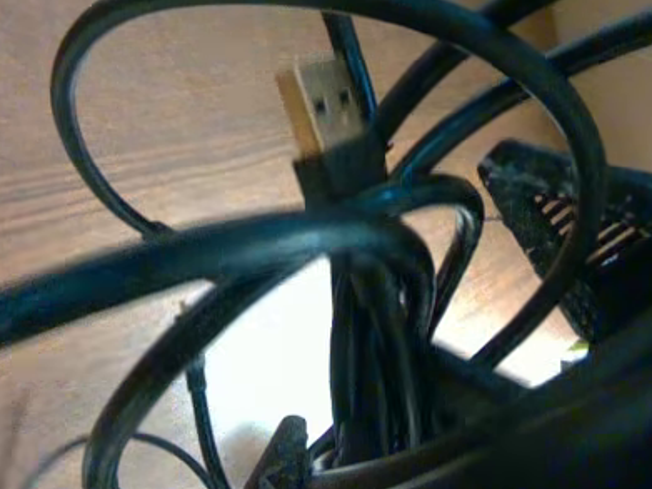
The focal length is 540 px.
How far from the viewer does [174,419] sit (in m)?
0.43

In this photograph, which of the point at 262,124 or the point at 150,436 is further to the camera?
the point at 262,124

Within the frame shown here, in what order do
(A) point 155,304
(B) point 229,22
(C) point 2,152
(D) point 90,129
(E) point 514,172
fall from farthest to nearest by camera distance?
1. (B) point 229,22
2. (A) point 155,304
3. (D) point 90,129
4. (C) point 2,152
5. (E) point 514,172

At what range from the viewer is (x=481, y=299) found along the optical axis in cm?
66.3

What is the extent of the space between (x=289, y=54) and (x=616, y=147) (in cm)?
53.1

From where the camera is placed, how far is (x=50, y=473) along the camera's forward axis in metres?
0.37

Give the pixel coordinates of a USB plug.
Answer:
(327, 115)

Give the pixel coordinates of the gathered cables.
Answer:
(374,337)

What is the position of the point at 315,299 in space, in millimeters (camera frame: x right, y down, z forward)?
(-9, 52, 511)

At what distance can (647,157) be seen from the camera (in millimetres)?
746

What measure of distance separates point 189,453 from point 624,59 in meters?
0.73

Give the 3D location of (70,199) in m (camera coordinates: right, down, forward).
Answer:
(-0.179, -0.031, 0.382)

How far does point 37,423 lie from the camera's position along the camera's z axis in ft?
1.21

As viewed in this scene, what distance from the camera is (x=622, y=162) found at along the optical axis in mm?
772

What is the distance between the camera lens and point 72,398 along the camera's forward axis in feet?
1.25

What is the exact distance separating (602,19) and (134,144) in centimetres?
65.4

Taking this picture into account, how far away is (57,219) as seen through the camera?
37.7 centimetres

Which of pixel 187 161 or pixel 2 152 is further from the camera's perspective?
pixel 187 161

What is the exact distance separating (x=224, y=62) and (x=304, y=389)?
0.976 ft
